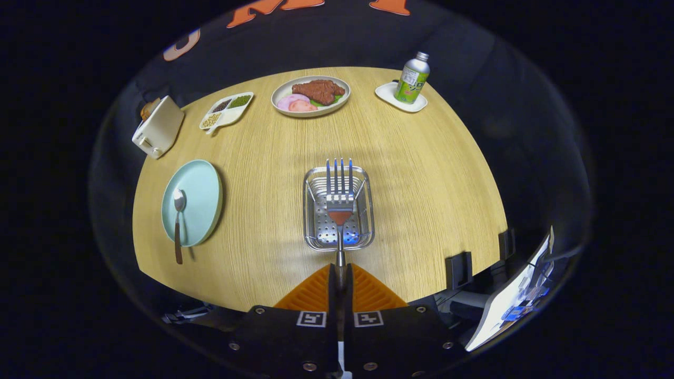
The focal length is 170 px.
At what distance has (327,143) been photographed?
0.331 metres

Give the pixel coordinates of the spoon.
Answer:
[178, 220]

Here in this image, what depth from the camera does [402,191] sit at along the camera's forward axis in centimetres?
29.6

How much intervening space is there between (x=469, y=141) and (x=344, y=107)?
13.50 inches

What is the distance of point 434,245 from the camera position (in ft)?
0.866

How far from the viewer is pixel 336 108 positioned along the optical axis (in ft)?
1.148

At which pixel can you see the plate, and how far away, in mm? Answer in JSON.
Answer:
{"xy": [203, 195], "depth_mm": 287}

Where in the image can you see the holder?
[316, 210]

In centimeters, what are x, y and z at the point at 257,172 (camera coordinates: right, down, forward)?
(-16.9, -5.4, 31.4)

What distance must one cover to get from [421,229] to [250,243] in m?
0.307

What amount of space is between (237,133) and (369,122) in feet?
1.077

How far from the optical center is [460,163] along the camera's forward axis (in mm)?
316

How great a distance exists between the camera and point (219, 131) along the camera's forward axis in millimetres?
360

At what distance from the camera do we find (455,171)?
0.309 m

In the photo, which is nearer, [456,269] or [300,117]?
[456,269]

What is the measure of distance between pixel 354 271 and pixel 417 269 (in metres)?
0.190

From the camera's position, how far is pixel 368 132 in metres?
0.339

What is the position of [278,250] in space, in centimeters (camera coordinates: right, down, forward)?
(-10.9, 10.6, 26.9)

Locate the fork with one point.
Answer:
[340, 203]

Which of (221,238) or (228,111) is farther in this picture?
(228,111)

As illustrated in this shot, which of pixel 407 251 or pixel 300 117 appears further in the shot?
pixel 300 117
